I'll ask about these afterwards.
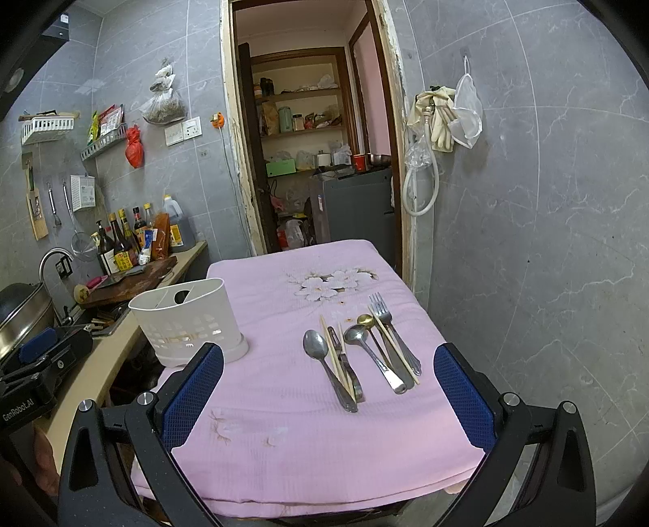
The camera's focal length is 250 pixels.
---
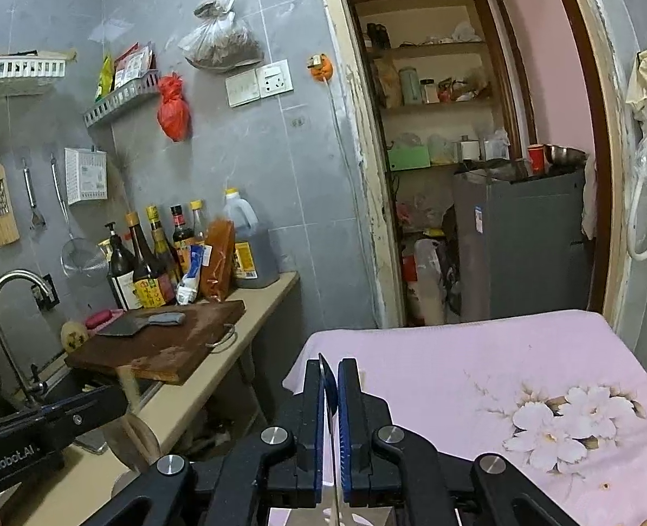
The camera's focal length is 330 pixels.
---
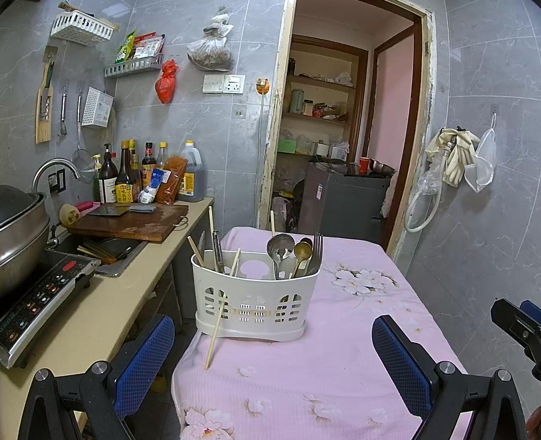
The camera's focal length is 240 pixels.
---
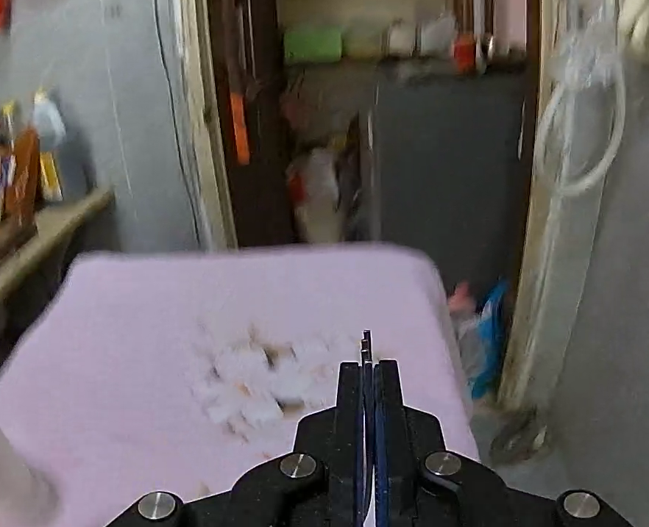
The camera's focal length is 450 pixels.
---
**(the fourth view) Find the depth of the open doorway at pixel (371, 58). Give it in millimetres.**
The camera sees the open doorway at pixel (371, 58) at a depth of 1882 mm.

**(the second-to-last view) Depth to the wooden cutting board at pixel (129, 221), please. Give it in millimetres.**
In camera coordinates, the wooden cutting board at pixel (129, 221) has a depth of 642 mm.

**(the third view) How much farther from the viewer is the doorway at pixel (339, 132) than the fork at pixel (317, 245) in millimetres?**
Along the optical axis, the doorway at pixel (339, 132) lies beyond the fork at pixel (317, 245) by 1888 mm.

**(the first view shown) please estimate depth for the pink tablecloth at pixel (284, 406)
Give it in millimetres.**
In camera coordinates, the pink tablecloth at pixel (284, 406) has a depth of 280 mm.

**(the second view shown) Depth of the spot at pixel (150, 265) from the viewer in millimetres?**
Seen from the camera, the spot at pixel (150, 265) lies at a depth of 761 mm.

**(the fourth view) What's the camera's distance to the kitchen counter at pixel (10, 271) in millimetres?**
The distance between the camera and the kitchen counter at pixel (10, 271) comes out to 610 mm.

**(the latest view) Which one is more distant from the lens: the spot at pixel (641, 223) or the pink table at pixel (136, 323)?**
Seen from the camera, of the spot at pixel (641, 223) and the pink table at pixel (136, 323) the further one is the spot at pixel (641, 223).

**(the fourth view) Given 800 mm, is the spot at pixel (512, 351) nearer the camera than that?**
No

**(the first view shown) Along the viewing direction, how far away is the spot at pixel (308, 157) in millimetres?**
Looking through the camera, the spot at pixel (308, 157) is about 2097 mm away.

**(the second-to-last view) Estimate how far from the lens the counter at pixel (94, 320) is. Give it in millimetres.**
The image puts the counter at pixel (94, 320) at a depth of 309 mm.

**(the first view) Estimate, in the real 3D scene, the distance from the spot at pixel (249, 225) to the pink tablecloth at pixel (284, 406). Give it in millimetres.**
The pink tablecloth at pixel (284, 406) lies at a distance from the spot at pixel (249, 225) of about 878 mm.

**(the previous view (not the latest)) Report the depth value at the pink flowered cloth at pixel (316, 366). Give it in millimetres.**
The camera is separated from the pink flowered cloth at pixel (316, 366) by 306 mm.

